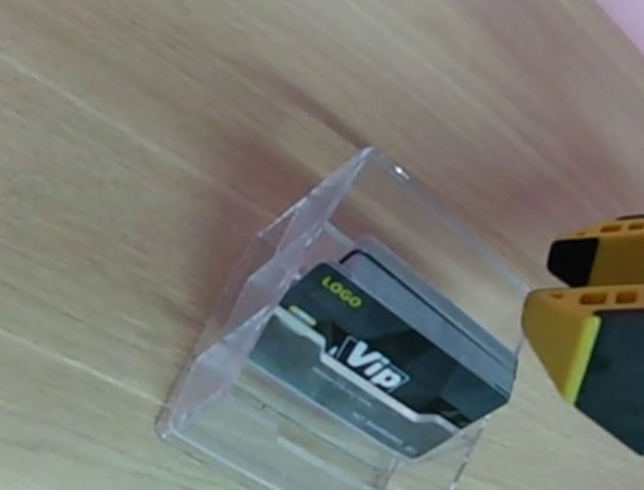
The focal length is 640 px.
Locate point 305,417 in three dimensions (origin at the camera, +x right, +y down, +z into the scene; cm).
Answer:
(-0.8, 7.1, 25.8)

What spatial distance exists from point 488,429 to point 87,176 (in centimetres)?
22.9

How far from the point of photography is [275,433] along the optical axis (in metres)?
0.25

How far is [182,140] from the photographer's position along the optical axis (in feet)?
0.84

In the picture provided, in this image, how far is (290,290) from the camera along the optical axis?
0.21 meters

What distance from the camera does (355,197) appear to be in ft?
0.97

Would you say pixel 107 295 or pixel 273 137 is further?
pixel 273 137

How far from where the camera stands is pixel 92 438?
0.21 meters

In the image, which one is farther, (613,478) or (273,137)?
(613,478)

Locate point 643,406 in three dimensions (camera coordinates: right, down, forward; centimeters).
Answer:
(10.7, 5.3, 18.7)

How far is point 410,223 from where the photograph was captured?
1.020 ft

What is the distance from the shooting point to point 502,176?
0.36m

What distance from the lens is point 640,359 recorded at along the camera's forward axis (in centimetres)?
18.3

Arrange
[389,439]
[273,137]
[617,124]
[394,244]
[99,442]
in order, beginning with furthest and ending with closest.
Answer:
1. [617,124]
2. [394,244]
3. [273,137]
4. [389,439]
5. [99,442]

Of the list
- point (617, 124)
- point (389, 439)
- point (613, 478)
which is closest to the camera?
point (389, 439)

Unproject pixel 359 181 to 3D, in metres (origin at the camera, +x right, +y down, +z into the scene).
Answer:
(0.018, -0.030, 0.300)

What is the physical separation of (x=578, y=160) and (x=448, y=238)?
146 millimetres

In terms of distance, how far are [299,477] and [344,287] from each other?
3.71 inches

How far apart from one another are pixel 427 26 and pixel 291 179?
5.55 inches

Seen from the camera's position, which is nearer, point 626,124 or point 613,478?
point 613,478

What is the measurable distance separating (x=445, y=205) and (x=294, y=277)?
0.471ft

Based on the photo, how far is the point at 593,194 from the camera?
40.5 centimetres

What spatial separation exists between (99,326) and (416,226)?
16.2 centimetres
